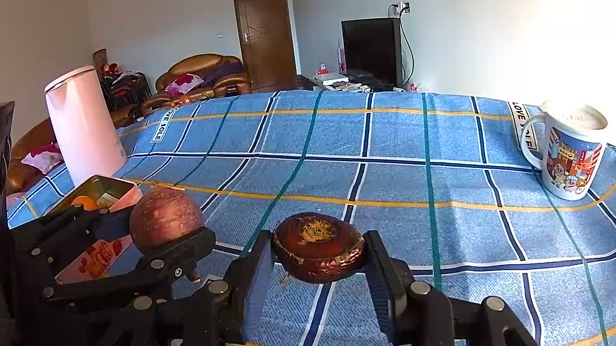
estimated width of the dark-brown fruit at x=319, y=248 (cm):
3.8
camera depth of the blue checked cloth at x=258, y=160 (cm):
34.2
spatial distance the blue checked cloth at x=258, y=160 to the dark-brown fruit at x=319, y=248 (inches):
10.0
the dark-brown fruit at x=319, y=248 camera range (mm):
104
